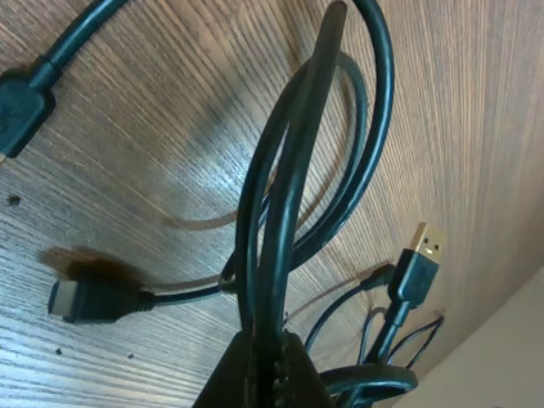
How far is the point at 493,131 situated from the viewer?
1.073ft

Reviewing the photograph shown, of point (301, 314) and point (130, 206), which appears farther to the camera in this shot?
point (301, 314)

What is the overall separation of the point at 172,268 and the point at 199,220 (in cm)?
3.0

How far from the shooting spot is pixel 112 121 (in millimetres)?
144

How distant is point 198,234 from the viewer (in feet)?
0.67

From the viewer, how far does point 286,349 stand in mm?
82

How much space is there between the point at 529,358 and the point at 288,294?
77.5 cm

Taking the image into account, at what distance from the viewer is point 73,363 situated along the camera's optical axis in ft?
0.69

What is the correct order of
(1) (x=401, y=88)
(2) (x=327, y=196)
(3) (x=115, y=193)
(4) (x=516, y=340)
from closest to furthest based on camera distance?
1. (3) (x=115, y=193)
2. (1) (x=401, y=88)
3. (2) (x=327, y=196)
4. (4) (x=516, y=340)

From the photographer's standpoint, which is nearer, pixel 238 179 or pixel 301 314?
pixel 238 179

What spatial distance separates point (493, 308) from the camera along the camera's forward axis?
0.84 metres

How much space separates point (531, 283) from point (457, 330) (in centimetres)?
26.8

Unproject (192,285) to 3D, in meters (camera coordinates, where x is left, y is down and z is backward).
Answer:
(0.043, 0.044, -0.226)

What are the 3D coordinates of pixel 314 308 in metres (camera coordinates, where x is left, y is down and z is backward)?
(-0.034, 0.084, -0.337)

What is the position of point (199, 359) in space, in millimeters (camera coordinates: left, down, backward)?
(49, 106, -281)

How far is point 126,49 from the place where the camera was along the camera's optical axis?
0.433 ft

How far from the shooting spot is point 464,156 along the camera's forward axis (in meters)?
0.32

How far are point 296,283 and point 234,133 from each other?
147mm

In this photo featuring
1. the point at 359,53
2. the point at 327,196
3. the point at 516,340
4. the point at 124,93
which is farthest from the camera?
the point at 516,340

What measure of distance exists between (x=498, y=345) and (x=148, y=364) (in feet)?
2.76

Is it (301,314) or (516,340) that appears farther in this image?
(516,340)

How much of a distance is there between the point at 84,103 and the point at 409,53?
159 millimetres

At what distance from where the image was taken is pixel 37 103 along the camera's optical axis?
0.12 meters
